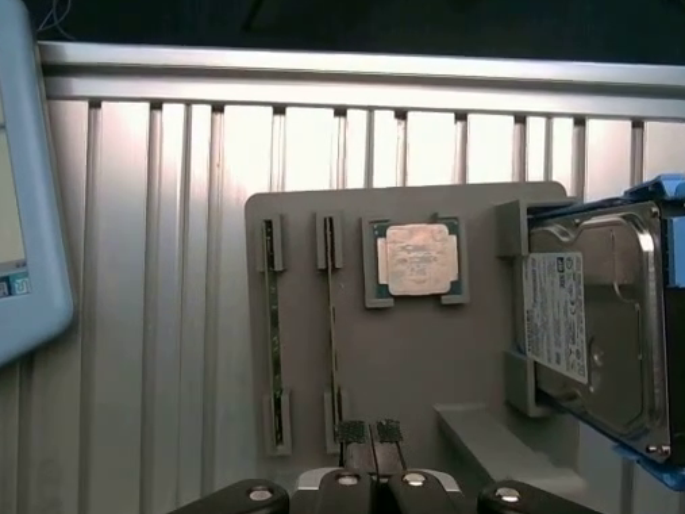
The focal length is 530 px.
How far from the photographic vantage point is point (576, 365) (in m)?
0.257

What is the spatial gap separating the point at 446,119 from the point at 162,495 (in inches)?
12.08

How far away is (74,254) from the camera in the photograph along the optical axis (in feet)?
1.110

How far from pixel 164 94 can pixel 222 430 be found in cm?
22.2

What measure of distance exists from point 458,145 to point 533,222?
7.8cm

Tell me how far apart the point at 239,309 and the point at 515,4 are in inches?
43.68

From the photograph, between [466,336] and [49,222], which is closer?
[49,222]

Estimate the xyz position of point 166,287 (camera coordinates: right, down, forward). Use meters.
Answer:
(-0.114, 0.020, 0.342)

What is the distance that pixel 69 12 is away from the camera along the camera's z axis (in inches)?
44.73

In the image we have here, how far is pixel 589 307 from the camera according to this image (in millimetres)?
242

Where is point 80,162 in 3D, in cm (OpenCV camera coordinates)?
(-17.0, -6.1, 34.0)

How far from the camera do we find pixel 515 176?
1.160 feet

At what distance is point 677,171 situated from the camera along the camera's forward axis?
357 millimetres

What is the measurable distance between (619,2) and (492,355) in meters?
1.183

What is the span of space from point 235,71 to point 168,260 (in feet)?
0.430

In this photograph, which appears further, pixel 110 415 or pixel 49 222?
pixel 110 415

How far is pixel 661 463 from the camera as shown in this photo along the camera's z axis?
204 millimetres

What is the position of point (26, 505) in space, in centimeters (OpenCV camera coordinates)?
(-20.4, 16.0, 33.6)

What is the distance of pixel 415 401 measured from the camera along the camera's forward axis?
0.339 meters

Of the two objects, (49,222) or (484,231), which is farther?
(484,231)

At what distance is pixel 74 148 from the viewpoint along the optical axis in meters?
0.340
